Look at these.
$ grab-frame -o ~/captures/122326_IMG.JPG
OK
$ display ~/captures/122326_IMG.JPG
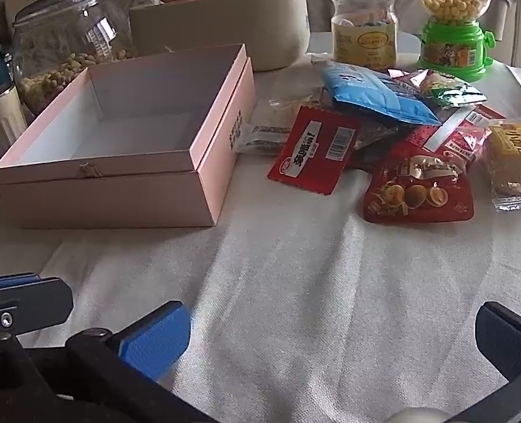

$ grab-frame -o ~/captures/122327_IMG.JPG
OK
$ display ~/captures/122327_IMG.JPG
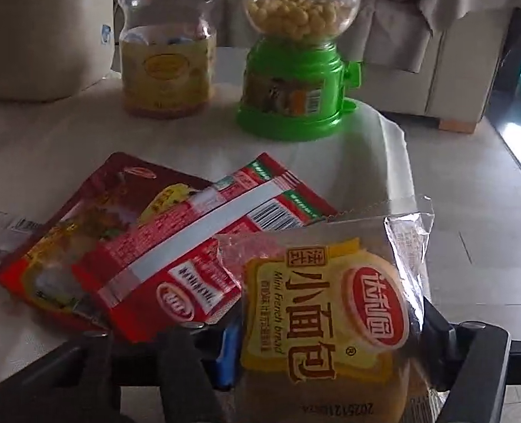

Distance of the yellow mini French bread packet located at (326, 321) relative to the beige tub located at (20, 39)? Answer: 36.1 centimeters
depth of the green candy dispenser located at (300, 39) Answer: 29.5 centimeters
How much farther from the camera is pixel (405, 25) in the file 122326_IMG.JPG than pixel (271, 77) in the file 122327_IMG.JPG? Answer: 109.0 centimeters
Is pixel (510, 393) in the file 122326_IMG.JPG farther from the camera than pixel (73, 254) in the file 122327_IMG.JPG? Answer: no
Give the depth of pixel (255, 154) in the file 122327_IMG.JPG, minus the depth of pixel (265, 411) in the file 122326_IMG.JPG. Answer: 9.6 centimeters
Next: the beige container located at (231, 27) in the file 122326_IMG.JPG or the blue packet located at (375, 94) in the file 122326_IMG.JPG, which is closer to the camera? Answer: the blue packet
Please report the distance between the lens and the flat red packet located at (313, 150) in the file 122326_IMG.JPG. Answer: 35.6 centimeters
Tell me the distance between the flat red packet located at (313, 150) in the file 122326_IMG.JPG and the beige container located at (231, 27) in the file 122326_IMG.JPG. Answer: 23.8 centimeters
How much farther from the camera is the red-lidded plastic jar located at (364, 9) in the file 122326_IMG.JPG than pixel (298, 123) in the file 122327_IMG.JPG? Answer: 13.6 centimeters
